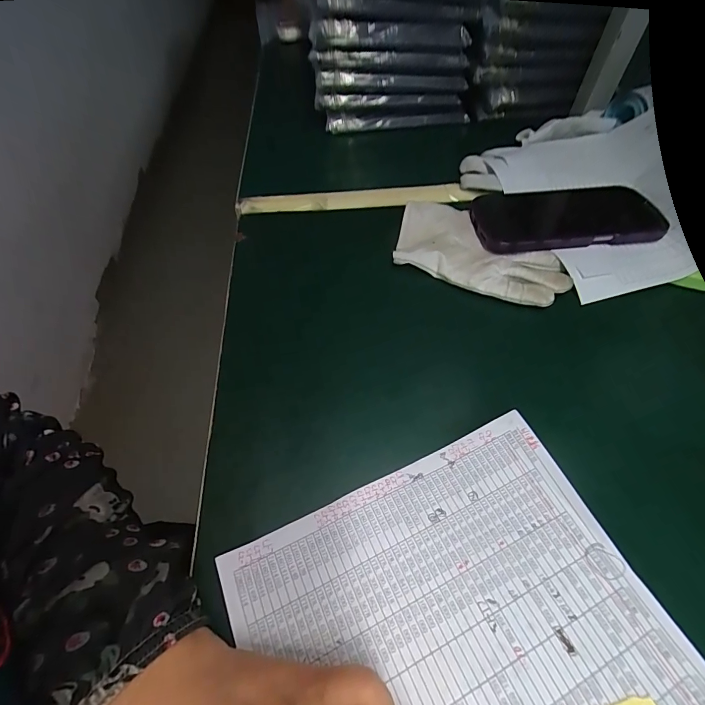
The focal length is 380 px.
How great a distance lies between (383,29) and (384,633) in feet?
2.00

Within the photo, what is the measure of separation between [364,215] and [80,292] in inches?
48.93

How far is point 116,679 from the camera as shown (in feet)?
0.51

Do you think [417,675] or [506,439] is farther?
[506,439]

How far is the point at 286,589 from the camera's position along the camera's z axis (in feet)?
0.69

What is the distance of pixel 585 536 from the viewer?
0.729ft

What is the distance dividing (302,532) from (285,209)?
317 mm

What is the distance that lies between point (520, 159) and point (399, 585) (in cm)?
44.8

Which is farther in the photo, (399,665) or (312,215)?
(312,215)

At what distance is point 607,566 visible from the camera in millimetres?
214

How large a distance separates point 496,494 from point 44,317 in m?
1.55

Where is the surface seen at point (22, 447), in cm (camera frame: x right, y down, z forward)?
(-19.4, 5.6, 22.6)

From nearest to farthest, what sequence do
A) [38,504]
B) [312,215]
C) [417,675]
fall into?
[417,675]
[38,504]
[312,215]

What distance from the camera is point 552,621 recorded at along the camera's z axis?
0.20m

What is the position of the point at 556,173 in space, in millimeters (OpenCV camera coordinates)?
(227, -199, 429)

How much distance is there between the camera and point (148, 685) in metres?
0.16

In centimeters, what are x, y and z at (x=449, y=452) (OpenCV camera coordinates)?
(6.4, 6.6, 25.2)

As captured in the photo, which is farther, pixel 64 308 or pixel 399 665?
pixel 64 308

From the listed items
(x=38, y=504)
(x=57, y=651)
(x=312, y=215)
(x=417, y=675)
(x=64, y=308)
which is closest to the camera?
(x=57, y=651)

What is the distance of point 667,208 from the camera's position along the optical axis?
37.1 centimetres

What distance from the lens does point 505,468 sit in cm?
24.4

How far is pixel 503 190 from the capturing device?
0.40 m

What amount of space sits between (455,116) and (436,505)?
51.4cm
